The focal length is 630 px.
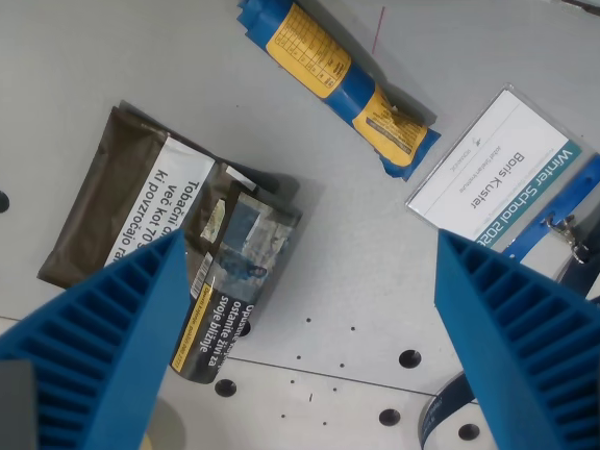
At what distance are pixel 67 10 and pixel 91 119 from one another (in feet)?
0.227

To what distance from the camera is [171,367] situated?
0.474 metres

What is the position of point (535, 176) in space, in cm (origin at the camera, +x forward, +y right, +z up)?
(44.2, 16.6, 3.4)

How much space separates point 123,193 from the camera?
451 mm

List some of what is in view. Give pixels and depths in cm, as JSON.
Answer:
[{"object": "dark tobacco pouch", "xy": [105, 206], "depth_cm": 45.5}, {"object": "blue lanyard", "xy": [593, 260], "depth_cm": 44.9}, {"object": "white name badge", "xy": [496, 172], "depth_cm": 44.1}, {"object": "blue bag", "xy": [334, 75], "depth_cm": 38.6}, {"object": "grey table", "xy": [343, 281], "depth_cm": 48.0}]

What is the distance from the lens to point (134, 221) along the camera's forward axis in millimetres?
461

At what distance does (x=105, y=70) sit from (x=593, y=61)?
0.318m

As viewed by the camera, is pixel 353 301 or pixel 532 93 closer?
pixel 532 93

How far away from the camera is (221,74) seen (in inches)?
16.49

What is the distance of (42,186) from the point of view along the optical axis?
454mm

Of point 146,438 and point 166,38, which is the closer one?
point 166,38

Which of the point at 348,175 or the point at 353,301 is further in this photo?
the point at 353,301

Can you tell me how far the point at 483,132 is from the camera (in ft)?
1.414

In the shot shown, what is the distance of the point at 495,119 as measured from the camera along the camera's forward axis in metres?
0.427

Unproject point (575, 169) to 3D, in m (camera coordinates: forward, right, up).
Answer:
(0.439, 0.192, 0.039)

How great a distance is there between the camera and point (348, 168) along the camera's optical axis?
44.4 centimetres

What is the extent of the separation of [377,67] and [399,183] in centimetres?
8.3

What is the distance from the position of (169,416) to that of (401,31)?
1.174ft
